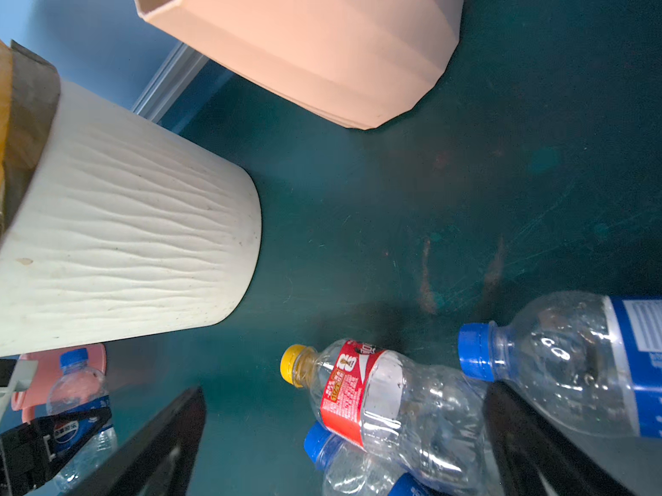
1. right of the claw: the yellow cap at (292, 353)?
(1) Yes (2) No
2
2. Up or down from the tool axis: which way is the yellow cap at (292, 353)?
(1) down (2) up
1
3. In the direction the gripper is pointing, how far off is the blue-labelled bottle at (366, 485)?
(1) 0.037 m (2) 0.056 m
1
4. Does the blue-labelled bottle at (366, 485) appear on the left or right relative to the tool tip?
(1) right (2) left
1
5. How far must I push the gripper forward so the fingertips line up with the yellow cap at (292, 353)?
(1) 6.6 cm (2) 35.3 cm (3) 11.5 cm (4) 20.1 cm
3
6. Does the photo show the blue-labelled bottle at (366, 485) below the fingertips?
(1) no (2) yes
2
